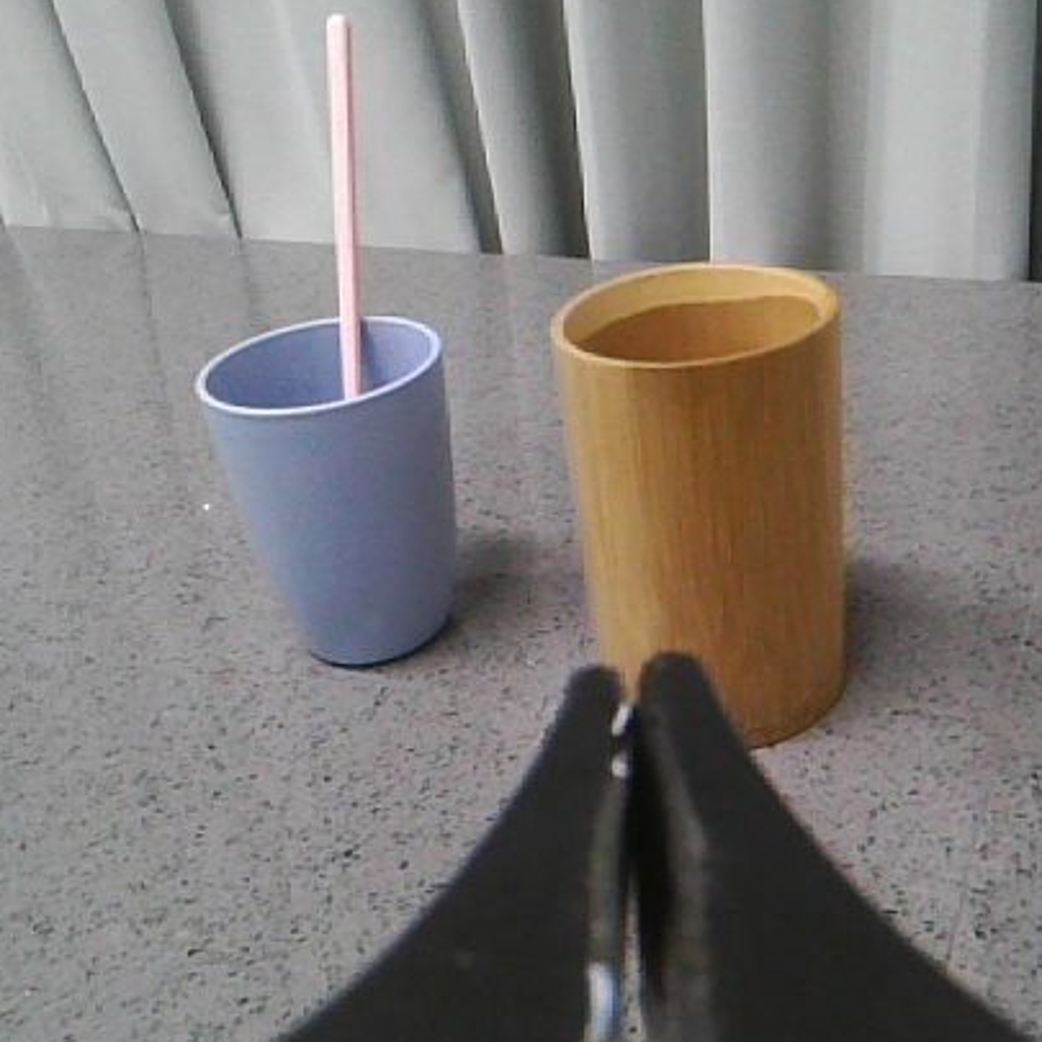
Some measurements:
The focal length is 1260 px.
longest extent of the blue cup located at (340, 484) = 118mm
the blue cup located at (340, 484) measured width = 69mm
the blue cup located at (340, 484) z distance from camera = 394mm
